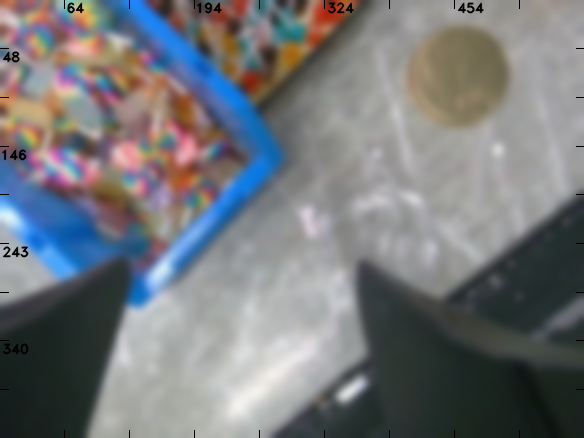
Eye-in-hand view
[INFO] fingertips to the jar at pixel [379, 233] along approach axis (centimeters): 13
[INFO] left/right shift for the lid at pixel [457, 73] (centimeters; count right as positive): +17
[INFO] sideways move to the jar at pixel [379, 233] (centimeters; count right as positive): +11
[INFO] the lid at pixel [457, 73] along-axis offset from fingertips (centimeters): 23
